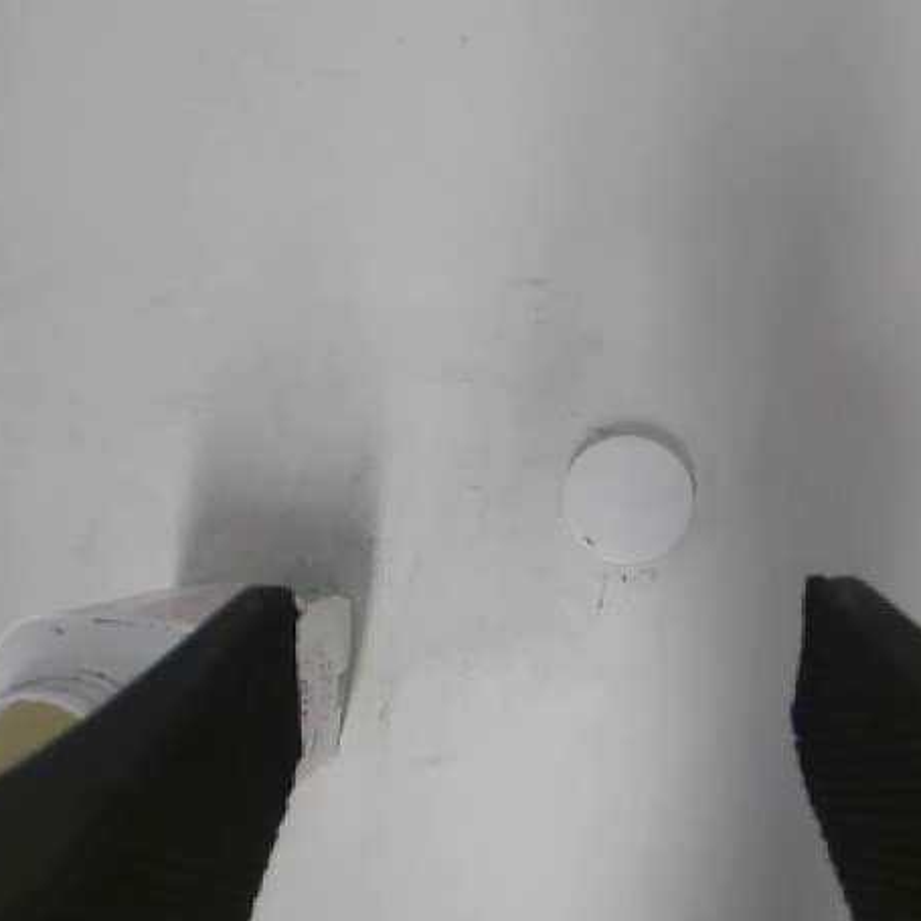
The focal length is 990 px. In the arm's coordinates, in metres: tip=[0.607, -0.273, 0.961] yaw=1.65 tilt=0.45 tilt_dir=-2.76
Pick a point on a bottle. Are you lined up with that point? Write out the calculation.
Bottle: at (59, 679)
Where the gripper would land: (622, 533)
Gap right in the image ≈ -0.109 m
Gap up in the image ≈ -0.020 m
Image right, in the arm's axes = (cos(yaw), sin(yaw)) = (cos(1.65), sin(1.65)) = (-0.079, 0.997)
Image up, in the arm's axes = (-sin(yaw), cos(yaw)) = (-0.997, -0.079)
Move = gap right × image right + gap up × image up = -0.109 × (-0.079, 0.997) + (-0.020) × (-0.997, -0.079) = (0.029, -0.107) m
New position = tip + move = (0.607, -0.273) + (0.029, -0.107) = (0.636, -0.380) m
Distance to move = √(0.029² + (-0.107)²) = 0.111 m
Lined up (within 0.02 m)? 0.111 ≥ 0.02, so no
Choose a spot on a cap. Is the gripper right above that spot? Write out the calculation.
Cap: at (630, 496)
Where the gripper would land: (622, 533)
Gap right in the image ≈ 0.002 m
Gap up in the image ≈ 0.011 m
Image right, in the arm's axes = (cos(yaw), sin(yaw)) = (cos(1.65), sin(1.65)) = (-0.079, 0.997)
Image up, in the arm's axes = (-sin(yaw), cos(yaw)) = (-0.997, -0.079)
Move = gap right × image right + gap up × image up = 0.002 × (-0.079, 0.997) + 0.011 × (-0.997, -0.079) = (-0.011, 0.001) m
New position = tip + move = (0.607, -0.273) + (-0.011, 0.001) = (0.596, -0.272) m
Distance to move = √((-0.011)² + 0.001²) = 0.011 m
Lined up (within 0.02 m)? 0.011 < 0.02, so yes
